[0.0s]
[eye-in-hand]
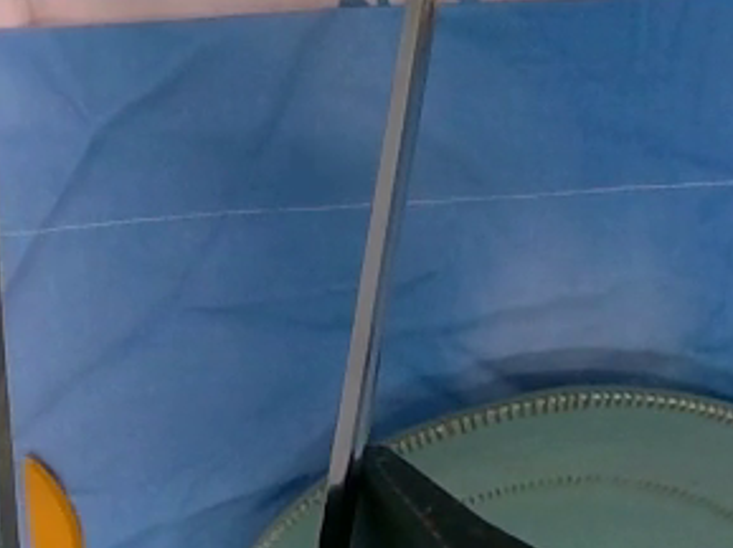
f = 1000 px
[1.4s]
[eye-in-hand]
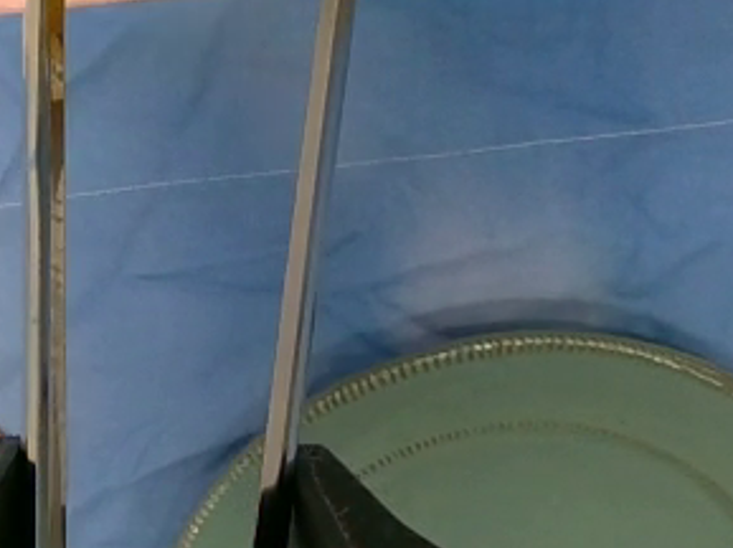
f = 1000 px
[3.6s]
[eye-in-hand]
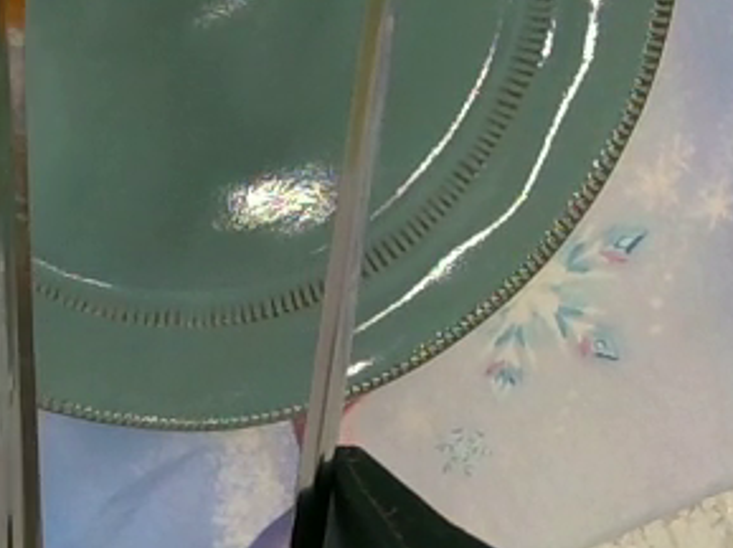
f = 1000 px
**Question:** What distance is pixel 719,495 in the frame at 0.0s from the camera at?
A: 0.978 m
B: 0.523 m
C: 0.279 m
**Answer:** C: 0.279 m

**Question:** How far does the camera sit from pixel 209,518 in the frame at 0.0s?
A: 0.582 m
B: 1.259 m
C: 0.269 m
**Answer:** C: 0.269 m

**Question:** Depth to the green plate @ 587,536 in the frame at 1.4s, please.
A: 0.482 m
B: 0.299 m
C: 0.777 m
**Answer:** B: 0.299 m

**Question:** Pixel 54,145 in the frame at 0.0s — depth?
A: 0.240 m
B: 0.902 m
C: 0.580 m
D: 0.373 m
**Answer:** A: 0.240 m

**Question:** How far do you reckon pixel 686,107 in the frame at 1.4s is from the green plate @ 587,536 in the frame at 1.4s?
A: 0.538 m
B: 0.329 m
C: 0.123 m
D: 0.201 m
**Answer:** C: 0.123 m

